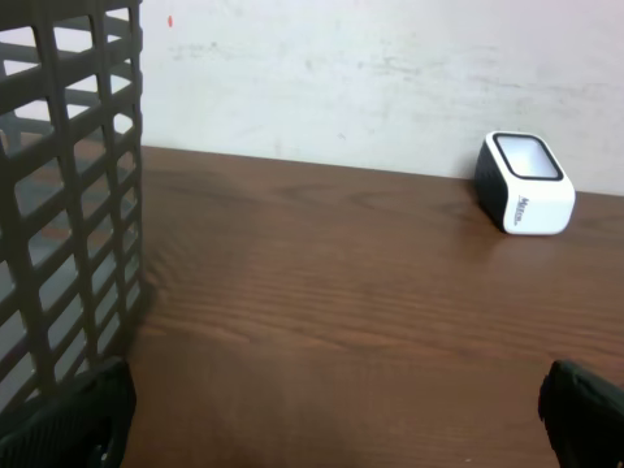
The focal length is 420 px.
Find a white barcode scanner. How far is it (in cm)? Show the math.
Location: (524, 189)
Endpoints: (473, 179), (573, 188)
Span in the image = √((573 − 473)² + (188 − 179)²) = 100 px
Physical span ≈ 12.2 cm
Distance from the camera = focal length × physical span / span in the image = 420 × 12.2 / 100 = 51.2 cm
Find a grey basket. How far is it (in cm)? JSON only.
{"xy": [30, 286], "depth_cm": 15.8}
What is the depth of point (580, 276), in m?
0.446
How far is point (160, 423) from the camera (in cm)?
25.9
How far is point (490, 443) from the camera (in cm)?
27.1
